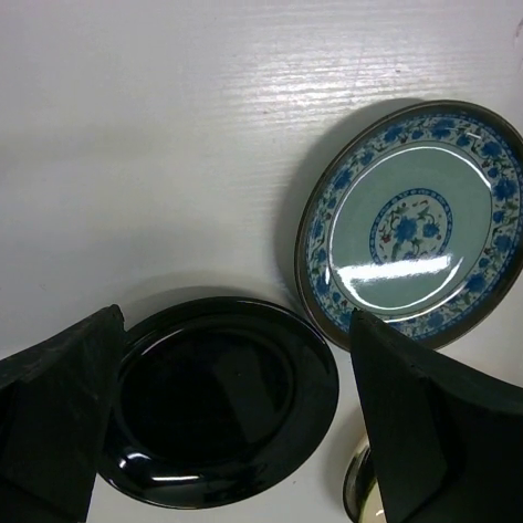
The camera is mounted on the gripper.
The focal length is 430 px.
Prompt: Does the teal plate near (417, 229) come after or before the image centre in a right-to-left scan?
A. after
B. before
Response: B

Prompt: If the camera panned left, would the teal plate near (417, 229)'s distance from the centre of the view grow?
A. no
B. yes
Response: B

